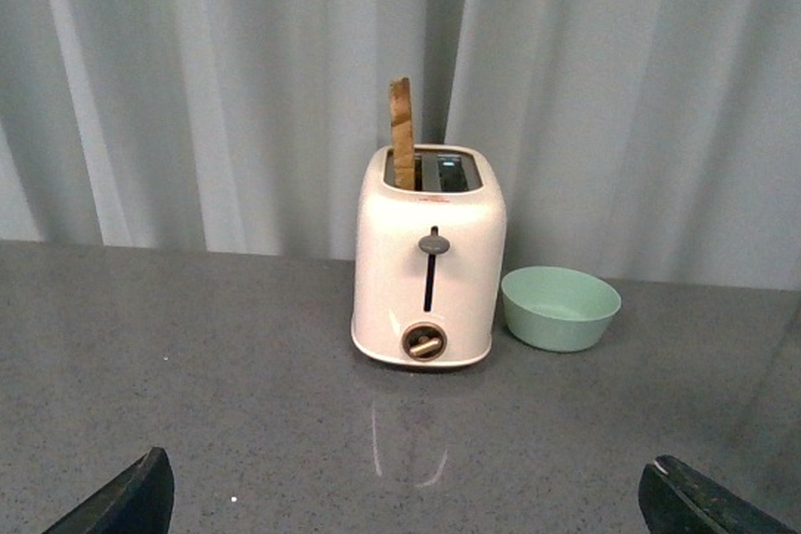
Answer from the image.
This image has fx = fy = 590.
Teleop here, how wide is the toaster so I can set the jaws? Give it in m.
0.125
